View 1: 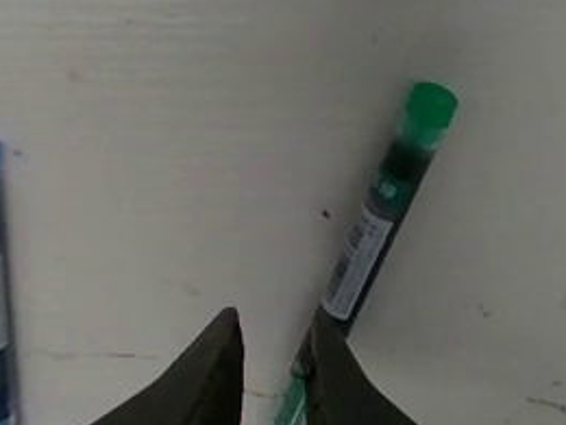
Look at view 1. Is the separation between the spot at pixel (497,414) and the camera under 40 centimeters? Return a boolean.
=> true
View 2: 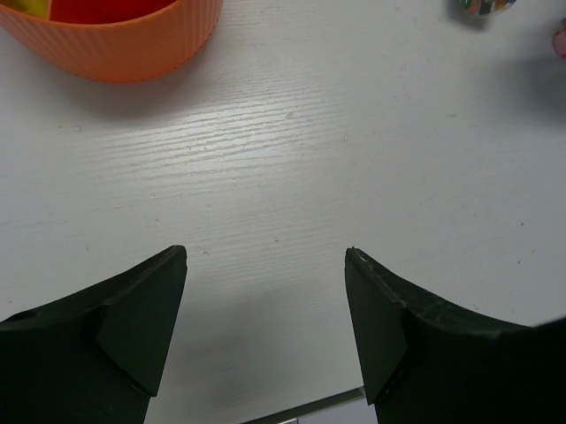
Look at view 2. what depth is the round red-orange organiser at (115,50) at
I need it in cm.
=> Around 17.7 centimeters.
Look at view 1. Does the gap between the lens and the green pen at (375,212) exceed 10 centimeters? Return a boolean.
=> true
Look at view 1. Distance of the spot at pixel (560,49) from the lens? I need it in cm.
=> Roughly 16.4 centimeters.
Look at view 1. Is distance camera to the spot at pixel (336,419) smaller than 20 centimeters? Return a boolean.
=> true
